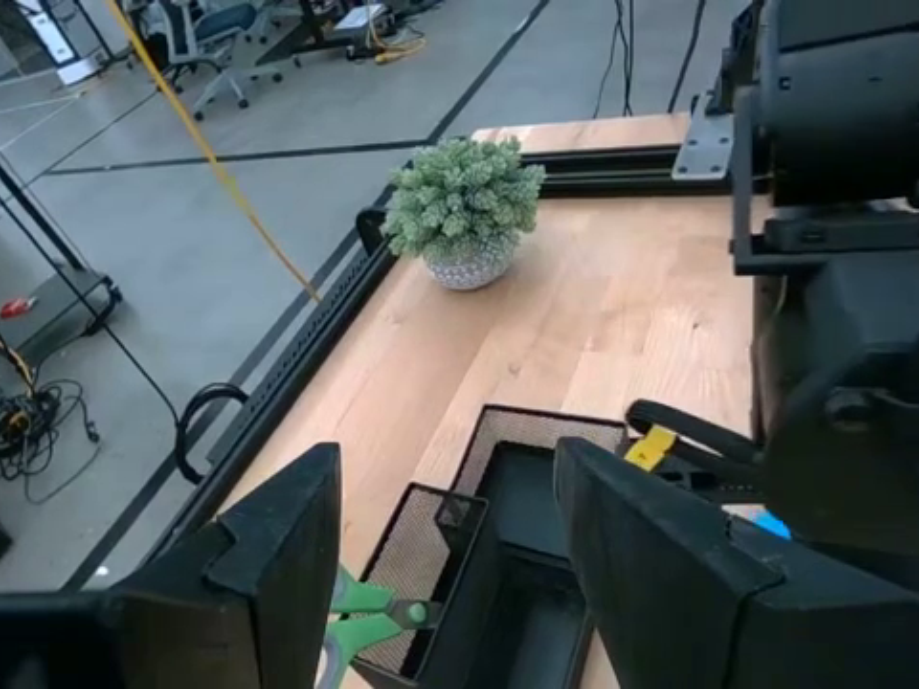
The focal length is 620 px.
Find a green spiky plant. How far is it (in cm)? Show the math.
Location: (464, 203)
Opposite edges: (391, 200), (537, 200)
Apparent span = 537 - 391 = 146 px
True span ≈ 13.7 cm
Distance from the camera = focal length × true span / apparent span = 620 × 13.7 / 146 = 58.2 cm
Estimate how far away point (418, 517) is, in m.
0.36
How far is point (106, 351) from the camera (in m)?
2.58
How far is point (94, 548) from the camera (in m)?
1.78
